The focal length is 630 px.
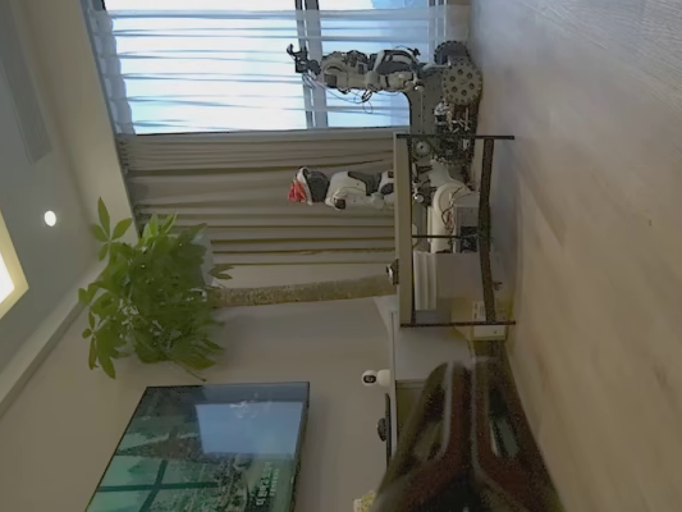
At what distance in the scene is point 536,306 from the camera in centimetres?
211.5

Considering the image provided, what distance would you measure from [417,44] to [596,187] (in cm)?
244.7

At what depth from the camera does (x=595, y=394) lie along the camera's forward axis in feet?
4.891

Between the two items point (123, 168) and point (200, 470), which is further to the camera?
point (123, 168)

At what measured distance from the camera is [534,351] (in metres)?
2.187

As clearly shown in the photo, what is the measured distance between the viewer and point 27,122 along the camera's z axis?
4.013 m

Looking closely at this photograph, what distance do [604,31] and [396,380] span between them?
150.8 centimetres

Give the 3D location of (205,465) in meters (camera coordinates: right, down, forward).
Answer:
(-0.565, 0.898, 2.843)

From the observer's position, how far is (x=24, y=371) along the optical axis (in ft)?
11.774

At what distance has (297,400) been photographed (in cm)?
304.8

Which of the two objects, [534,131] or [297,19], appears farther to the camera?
[297,19]

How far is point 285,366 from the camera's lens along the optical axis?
3.286 metres

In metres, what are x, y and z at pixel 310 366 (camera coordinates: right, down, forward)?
(-0.144, 0.556, 3.242)

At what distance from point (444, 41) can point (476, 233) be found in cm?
128.0

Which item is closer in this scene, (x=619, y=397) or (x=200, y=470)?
(x=619, y=397)

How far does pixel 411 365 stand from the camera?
248.9 centimetres

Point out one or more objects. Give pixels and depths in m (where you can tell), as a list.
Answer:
- plant [151, 296]: 3.691 m
- window [260, 10]

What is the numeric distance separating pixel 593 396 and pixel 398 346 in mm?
1134
